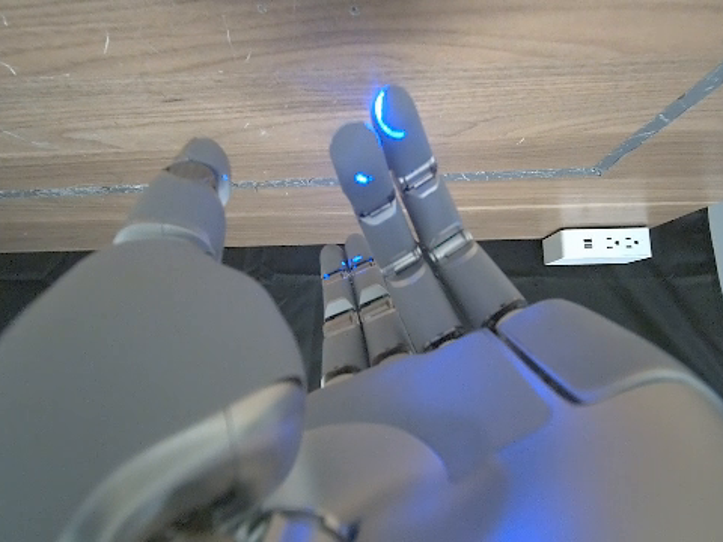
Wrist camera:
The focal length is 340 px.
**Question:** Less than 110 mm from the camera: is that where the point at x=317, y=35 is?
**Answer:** Nope

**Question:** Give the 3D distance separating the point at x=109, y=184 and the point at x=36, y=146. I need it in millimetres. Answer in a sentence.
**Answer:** The vector from the point at x=109, y=184 to the point at x=36, y=146 has a length of 72 mm.

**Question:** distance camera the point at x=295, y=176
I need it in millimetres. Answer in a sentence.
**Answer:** Measured from the camera, the point at x=295, y=176 is 344 mm away.

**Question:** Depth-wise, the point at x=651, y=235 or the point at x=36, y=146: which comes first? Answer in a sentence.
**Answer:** Out of the point at x=651, y=235 and the point at x=36, y=146, closest to the camera is the point at x=36, y=146.

